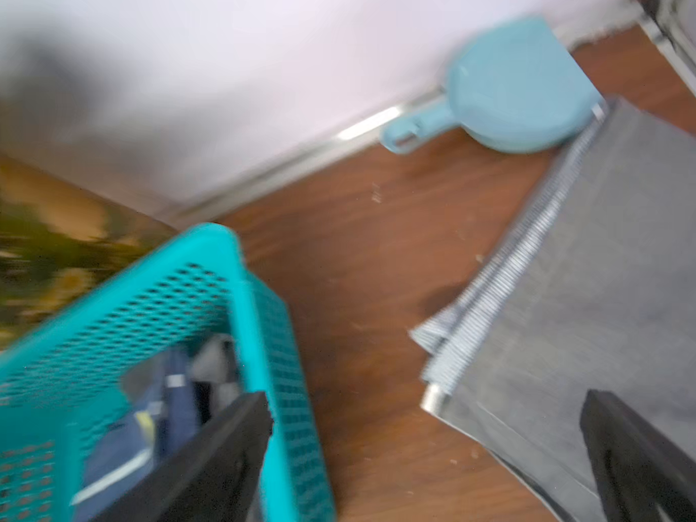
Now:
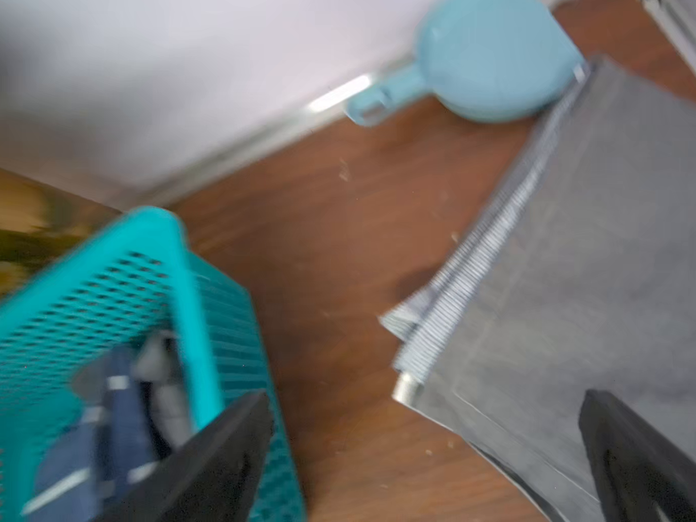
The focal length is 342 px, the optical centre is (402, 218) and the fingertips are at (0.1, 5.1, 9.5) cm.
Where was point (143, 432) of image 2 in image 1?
[196, 426]
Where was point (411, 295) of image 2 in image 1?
[439, 311]
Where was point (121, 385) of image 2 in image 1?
[178, 383]
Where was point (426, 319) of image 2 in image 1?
[453, 333]
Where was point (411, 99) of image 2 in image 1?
[441, 130]
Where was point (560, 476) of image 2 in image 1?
[580, 487]
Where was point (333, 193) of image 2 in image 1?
[366, 214]
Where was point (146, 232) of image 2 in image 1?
[203, 245]
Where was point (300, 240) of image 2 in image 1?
[334, 256]
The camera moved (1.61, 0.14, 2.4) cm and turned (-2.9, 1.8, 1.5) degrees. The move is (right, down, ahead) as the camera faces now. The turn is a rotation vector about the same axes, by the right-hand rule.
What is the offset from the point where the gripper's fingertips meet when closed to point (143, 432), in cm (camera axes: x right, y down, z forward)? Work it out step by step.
Same point in image 1: (196, 426)
Lens distortion: small
Without the rotation = (196, 426) rotated by (2.9, -1.8, -1.5) degrees = (193, 412)
Shift in x = 193 - 143 = 50 px
Pixels from centre = 193 - 402 = -209 px
Depth = (focal length * move right - pixels from centre * move ahead) / shift = (342 * 1.61 - (-209) * 2.4) / 50 = (550.62 - (-501.6)) / 50 = 1052.22 / 50 = 21.0 cm
Right of the camera ≈ -16.0 cm
Down from the camera ≈ 12.3 cm
Offset = (right, down, depth) - fingertips = (-16.0, 12.3, 21.0) - (0.1, 5.1, 9.5) = (-16.1, 7.2, 11.5) cm
Would closing now pinch that exact spot? no
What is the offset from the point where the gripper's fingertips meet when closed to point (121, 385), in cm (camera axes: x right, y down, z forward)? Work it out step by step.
Same point in image 1: (178, 383)
Lens distortion: small
Without the rotation = (178, 383) rotated by (2.9, -1.8, -1.5) degrees = (172, 371)
Shift in x = 172 - 121 = 51 px
Pixels from centre = 172 - 402 = -230 px
Depth = (focal length * move right - pixels from centre * move ahead) / shift = (342 * 1.61 - (-230) * 2.4) / 51 = (550.62 - (-552)) / 51 = 1102.62 / 51 = 21.6 cm
Right of the camera ≈ -17.8 cm
Down from the camera ≈ 9.9 cm
Offset = (right, down, depth) - fingertips = (-17.8, 9.9, 21.6) - (0.1, 5.1, 9.5) = (-17.9, 4.8, 12.1) cm
Would closing now pinch that exact spot? no
